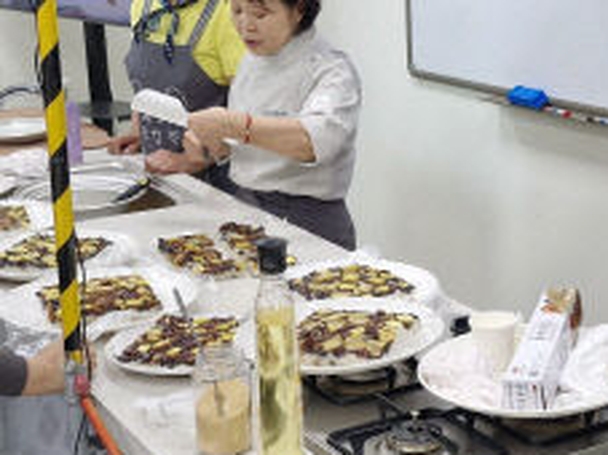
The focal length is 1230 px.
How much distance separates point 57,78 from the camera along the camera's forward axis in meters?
1.54

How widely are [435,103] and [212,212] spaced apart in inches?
44.6

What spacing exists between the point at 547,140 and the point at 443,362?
1658 millimetres

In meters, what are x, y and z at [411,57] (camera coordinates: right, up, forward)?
(0.32, 0.50, 3.59)

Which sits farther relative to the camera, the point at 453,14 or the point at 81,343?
the point at 453,14

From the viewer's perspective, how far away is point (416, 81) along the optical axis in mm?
3620

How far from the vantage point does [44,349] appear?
1743 mm

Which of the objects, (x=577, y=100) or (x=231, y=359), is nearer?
(x=231, y=359)

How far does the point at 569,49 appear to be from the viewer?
3.00 m

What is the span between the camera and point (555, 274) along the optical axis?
3195 mm

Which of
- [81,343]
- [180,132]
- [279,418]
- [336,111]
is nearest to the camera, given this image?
[279,418]

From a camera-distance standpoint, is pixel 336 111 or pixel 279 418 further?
pixel 336 111

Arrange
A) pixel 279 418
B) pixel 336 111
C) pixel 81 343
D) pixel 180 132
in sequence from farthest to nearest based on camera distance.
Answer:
pixel 180 132
pixel 336 111
pixel 81 343
pixel 279 418

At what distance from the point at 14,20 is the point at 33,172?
2997mm

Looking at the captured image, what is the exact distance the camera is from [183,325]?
1.87 meters

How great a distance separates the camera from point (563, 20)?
3.00 meters

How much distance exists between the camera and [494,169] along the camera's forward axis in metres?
3.38

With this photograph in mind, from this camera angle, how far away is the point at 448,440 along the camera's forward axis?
1.51 meters

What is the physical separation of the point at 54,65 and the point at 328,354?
0.52 m

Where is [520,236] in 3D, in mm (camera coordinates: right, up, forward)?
(592, -25, 3321)

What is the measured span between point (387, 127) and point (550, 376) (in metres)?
2.39

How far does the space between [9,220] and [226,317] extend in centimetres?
79

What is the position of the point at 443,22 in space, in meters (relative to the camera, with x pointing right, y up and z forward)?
(0.39, 0.58, 3.42)
